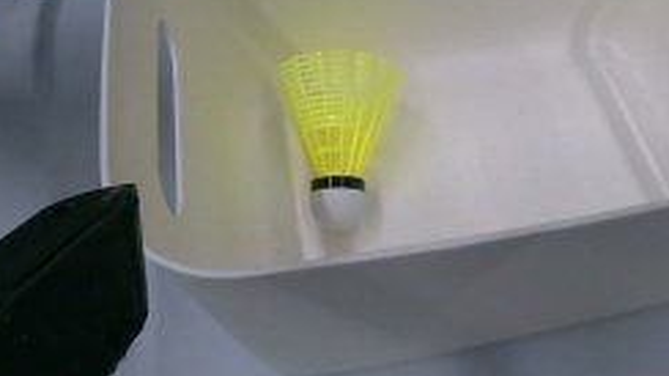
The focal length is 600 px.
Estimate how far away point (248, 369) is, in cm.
27.0
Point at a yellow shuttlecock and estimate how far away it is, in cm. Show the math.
Pixel: (338, 83)
Endpoints: (339, 50), (339, 229)
Apparent size = 229 - 50 = 179 px
Physical size ≈ 8.6 cm
Distance from the camera = focal length × physical size / apparent size = 600 × 8.6 / 179 = 28.8 cm
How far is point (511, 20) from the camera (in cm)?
34.5
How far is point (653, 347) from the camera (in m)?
0.271
